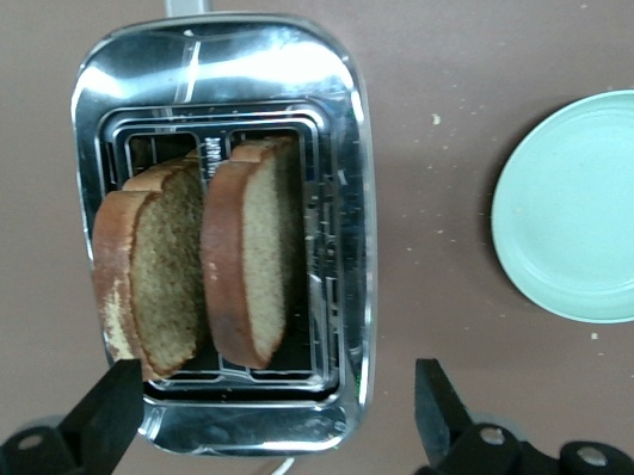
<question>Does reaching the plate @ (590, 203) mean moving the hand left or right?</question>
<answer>right</answer>
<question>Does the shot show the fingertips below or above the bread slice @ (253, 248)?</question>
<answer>below</answer>
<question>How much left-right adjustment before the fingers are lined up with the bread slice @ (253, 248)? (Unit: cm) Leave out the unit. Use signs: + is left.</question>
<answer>+1.5</answer>
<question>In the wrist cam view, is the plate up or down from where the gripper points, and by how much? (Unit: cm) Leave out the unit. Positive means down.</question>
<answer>-3.3</answer>
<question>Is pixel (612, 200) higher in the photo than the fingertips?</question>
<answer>yes</answer>
